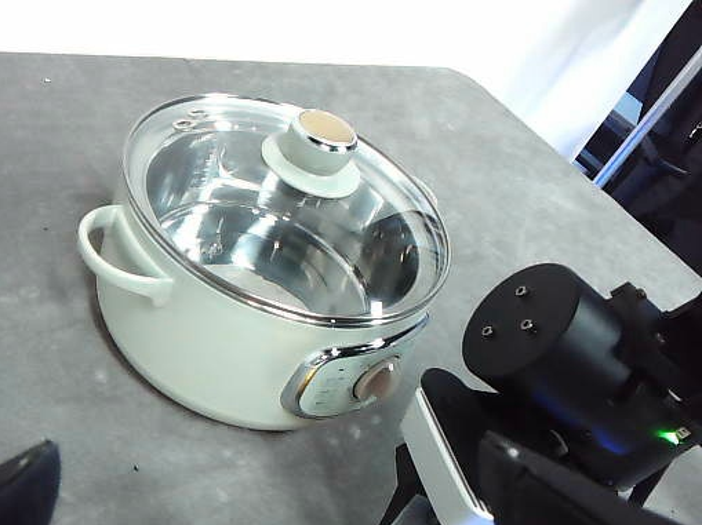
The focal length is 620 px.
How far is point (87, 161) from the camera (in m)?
0.614
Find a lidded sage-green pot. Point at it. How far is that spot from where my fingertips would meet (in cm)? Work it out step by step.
Where the fingertips would meet: at (270, 457), depth: about 13.3 cm
Lidded sage-green pot: at (235, 346), depth: about 38.1 cm
Forward = object depth - fingertip depth = 38.1 - 13.3 = 24.8 cm
Right of the fingertips: about -2.2 cm
Down from the fingertips: about -1.8 cm
Distance = sqrt(forward^2 + right^2 + down^2) = sqrt(24.8^2 + (-2.2)^2 + (-1.8)^2) = 25.0 cm
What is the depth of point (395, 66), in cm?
102.9
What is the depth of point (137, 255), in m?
0.383
